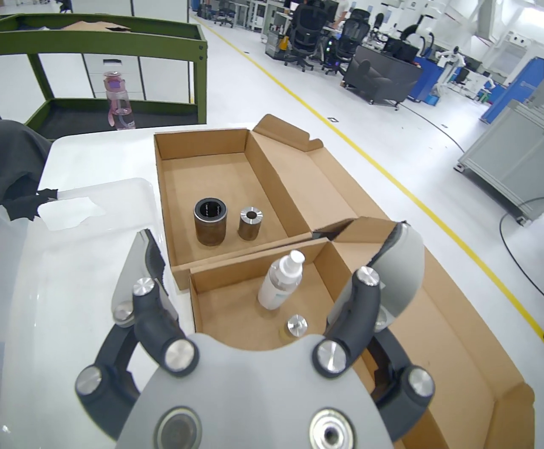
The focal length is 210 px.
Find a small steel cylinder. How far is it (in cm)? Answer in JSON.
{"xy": [250, 223], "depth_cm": 34.1}
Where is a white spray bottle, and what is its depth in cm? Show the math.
Pixel: (279, 281)
Edge pixels: (267, 272), (297, 287)
Size in the image = sqrt((297 - 267)^2 + (287 - 272)^2) = 34 px
Physical size: about 4.0 cm
Distance from the camera = focal length * physical size / size in the image = 210 * 4.0 / 34 = 24.7 cm
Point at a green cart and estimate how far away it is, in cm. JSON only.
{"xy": [108, 43], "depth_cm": 49.7}
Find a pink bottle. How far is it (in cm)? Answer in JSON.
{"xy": [117, 99], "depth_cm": 73.0}
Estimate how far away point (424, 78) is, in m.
3.54
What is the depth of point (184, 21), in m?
1.33
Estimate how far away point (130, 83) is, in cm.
156.0
